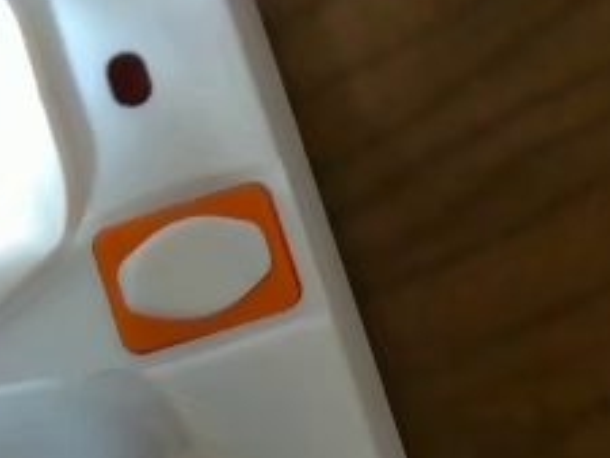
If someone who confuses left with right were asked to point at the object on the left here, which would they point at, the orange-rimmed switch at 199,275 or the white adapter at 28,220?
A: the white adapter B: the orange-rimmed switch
B: the orange-rimmed switch
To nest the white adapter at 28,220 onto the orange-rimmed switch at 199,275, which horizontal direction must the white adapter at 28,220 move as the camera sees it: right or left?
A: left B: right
B: right
